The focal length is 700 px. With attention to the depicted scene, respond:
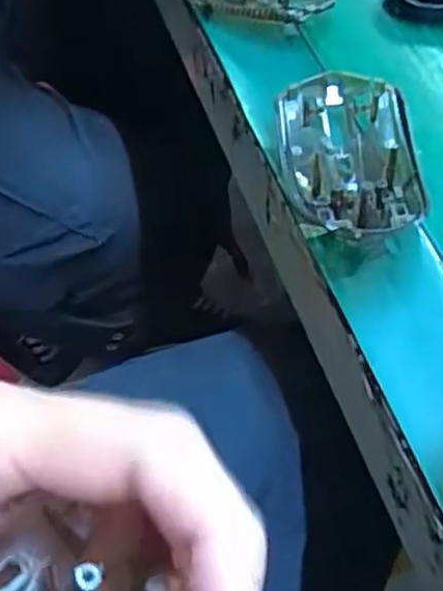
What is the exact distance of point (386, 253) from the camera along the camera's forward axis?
298 millimetres

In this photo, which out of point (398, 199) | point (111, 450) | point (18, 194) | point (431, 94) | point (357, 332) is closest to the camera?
point (111, 450)

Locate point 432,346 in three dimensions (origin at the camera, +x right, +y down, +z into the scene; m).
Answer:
(0.084, 0.021, 0.277)

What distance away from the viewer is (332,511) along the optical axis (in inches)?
15.25

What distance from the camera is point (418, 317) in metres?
0.28

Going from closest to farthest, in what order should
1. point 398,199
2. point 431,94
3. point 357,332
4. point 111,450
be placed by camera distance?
point 111,450, point 357,332, point 398,199, point 431,94

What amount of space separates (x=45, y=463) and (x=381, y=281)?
191 millimetres

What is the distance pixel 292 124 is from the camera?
1.081 ft

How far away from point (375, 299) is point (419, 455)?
6.8 cm

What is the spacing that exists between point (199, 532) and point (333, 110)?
257 millimetres

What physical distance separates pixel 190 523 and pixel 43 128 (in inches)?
19.34

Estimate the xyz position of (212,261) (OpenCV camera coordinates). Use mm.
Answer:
(-9, -32, 666)

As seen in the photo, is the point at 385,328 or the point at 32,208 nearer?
the point at 385,328

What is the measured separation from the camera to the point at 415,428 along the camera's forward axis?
25.5 cm

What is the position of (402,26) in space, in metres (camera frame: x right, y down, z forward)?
(0.103, -0.154, 0.402)

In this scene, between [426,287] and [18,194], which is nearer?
[426,287]

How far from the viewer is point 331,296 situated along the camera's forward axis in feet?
0.95

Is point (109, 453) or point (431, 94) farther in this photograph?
point (431, 94)

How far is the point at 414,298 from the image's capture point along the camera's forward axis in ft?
0.95

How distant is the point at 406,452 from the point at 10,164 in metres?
0.40

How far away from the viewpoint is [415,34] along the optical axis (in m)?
0.40

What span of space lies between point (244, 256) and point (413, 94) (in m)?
0.32

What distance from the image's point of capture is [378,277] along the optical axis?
0.29 metres
